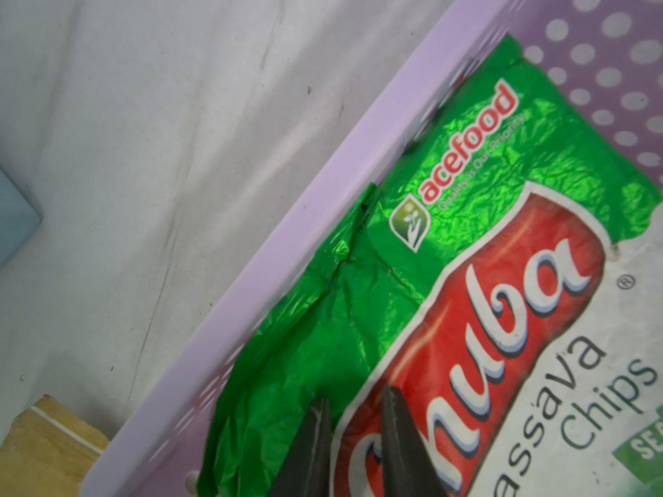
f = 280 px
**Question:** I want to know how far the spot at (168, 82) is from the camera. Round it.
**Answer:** 16 cm

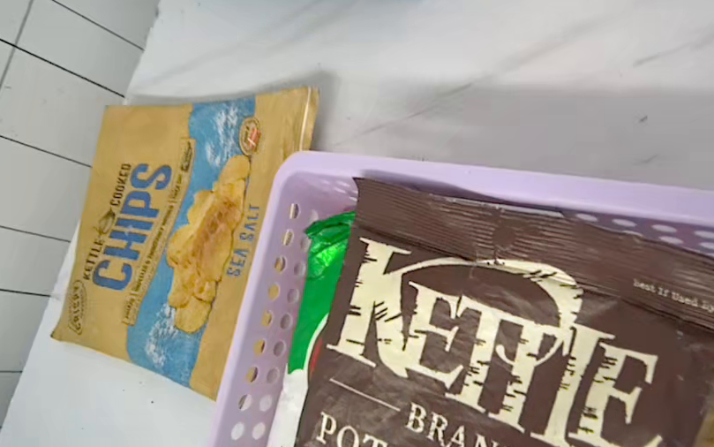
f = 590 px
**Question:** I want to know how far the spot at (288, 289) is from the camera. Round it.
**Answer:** 35 cm

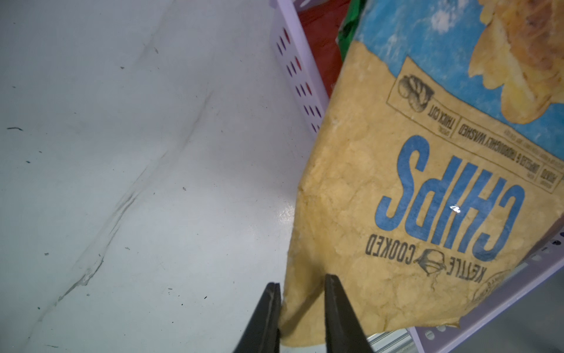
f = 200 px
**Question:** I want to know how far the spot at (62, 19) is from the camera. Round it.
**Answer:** 12 cm

